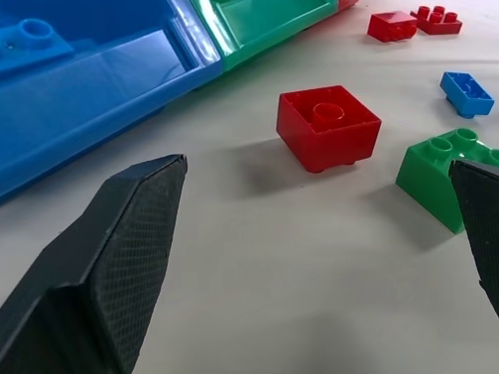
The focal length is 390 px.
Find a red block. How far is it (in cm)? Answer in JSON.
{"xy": [326, 127], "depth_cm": 16.1}
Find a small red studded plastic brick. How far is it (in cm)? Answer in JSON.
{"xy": [388, 26], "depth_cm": 28.4}
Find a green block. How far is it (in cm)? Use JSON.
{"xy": [424, 174], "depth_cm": 15.3}
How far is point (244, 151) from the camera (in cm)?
17.2
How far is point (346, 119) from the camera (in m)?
0.17
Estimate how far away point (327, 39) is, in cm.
28.7
